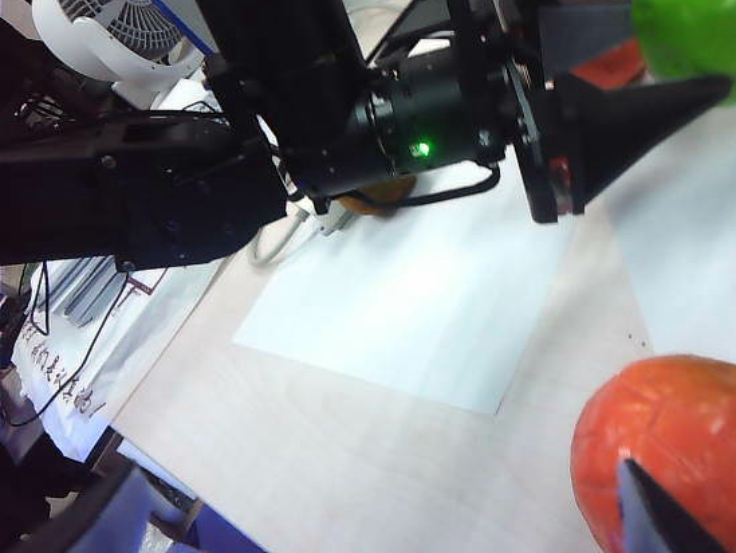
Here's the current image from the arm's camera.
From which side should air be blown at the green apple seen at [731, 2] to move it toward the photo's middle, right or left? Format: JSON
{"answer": "right"}
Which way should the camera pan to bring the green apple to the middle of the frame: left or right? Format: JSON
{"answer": "right"}
